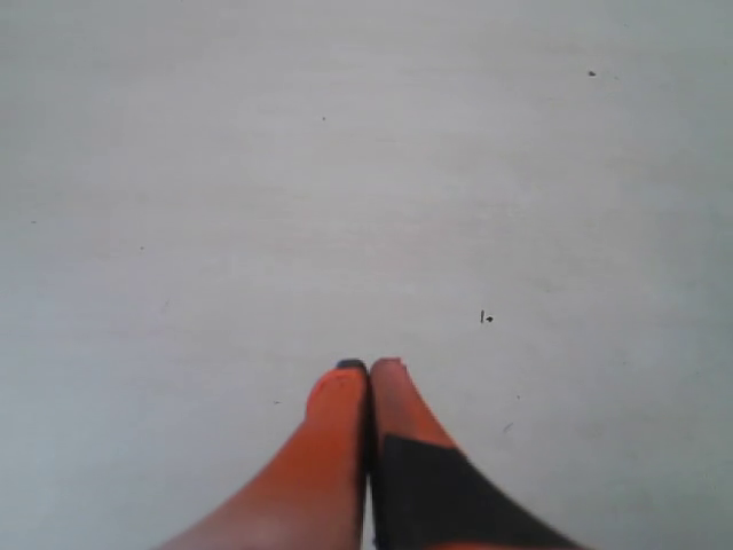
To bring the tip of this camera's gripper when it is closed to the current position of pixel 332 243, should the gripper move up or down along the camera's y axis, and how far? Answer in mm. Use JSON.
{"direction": "up", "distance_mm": 36}

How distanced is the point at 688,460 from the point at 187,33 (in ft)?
1.42

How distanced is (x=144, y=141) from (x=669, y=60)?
0.42m

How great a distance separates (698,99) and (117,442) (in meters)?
0.49

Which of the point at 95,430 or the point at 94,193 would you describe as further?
the point at 94,193

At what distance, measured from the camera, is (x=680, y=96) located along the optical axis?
1.515ft

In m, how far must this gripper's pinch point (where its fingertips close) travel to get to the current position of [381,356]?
0.21

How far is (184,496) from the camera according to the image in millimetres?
284

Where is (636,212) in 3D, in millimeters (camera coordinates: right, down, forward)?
(193, -26, 403)

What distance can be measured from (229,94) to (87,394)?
0.22 metres

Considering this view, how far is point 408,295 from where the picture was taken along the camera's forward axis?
34.9cm

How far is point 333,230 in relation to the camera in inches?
14.27

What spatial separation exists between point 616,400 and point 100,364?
29.5cm

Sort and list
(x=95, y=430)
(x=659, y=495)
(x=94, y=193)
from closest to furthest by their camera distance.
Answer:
(x=95, y=430) < (x=659, y=495) < (x=94, y=193)

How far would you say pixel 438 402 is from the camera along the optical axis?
1.057ft

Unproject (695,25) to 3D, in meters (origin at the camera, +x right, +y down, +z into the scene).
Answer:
(0.294, -0.199, 0.506)

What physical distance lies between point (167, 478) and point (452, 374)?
0.16 meters

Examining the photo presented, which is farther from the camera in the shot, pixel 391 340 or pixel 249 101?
pixel 249 101

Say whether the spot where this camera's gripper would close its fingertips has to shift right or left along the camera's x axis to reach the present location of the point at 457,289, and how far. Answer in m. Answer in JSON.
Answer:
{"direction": "right", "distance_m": 0.057}

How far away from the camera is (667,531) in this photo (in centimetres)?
30.8

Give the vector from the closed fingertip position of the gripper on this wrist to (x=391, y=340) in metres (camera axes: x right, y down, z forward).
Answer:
(0.014, 0.022, 0.215)

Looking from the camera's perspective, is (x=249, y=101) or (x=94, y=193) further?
(x=249, y=101)

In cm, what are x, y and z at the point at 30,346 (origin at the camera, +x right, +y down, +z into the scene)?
(-17.9, 5.2, 30.6)

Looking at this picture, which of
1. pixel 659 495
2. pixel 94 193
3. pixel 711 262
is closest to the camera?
pixel 659 495

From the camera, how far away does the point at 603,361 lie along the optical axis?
0.35 meters

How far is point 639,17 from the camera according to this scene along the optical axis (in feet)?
1.64

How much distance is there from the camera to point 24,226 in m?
0.34
